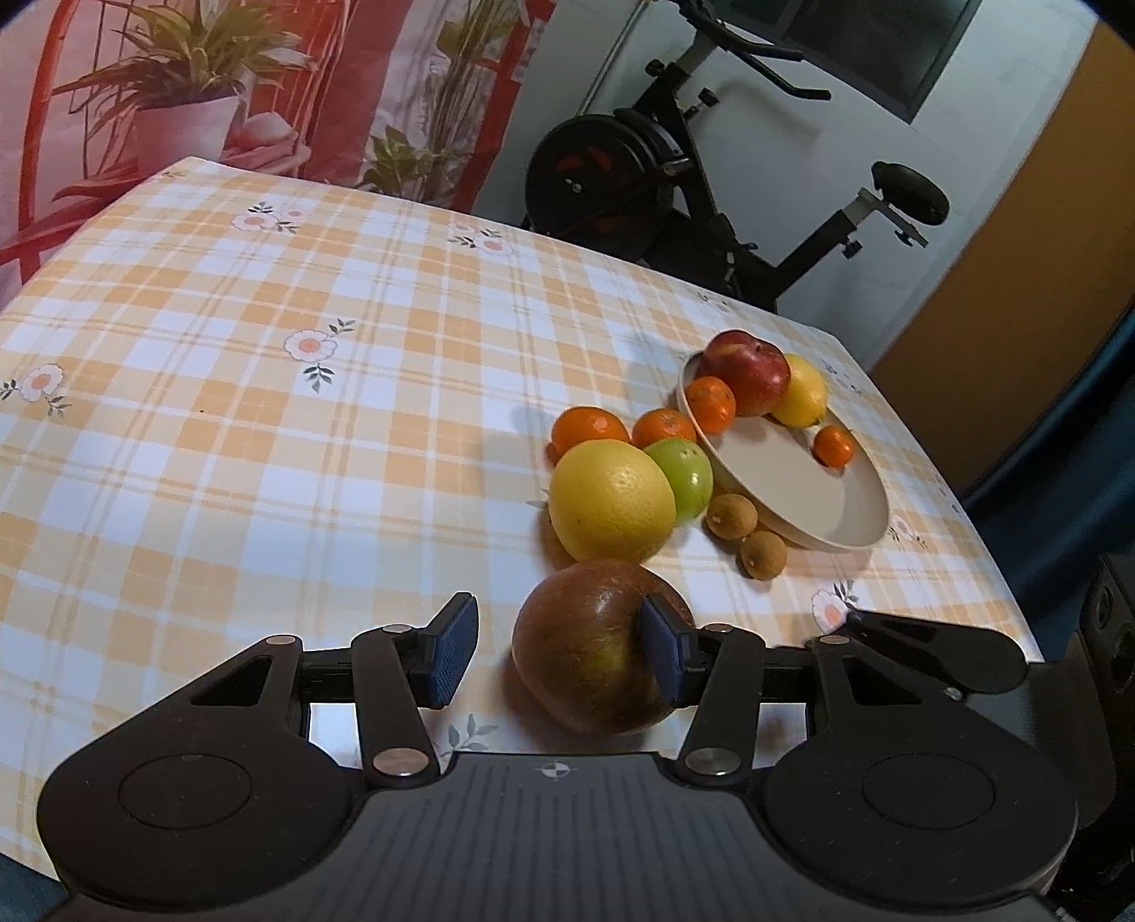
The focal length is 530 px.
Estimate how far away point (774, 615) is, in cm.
27.2
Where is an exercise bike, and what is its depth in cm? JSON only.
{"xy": [672, 177], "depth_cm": 115.8}
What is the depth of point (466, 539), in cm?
23.1
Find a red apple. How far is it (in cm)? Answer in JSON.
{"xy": [745, 368], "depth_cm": 34.1}
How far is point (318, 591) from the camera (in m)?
0.188
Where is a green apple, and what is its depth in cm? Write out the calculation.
Pixel: (685, 476)
Edges: (669, 438), (701, 515)
Apparent size = √((701 - 669)² + (515 - 438)²) = 83 px
True size ≈ 4.2 cm
Distance from the camera = focal length · true size / apparent size = 530 · 4.2 / 83 = 26.8 cm
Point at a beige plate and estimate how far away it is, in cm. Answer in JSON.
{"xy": [817, 496], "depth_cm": 36.1}
